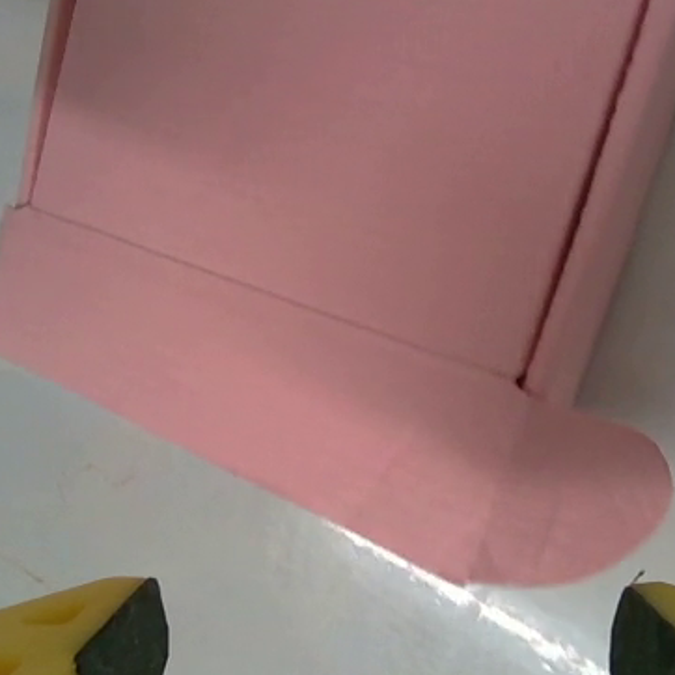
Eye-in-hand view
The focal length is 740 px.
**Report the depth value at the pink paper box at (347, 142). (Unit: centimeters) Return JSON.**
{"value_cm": 15.1}

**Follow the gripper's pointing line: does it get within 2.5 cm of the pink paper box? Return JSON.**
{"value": false}

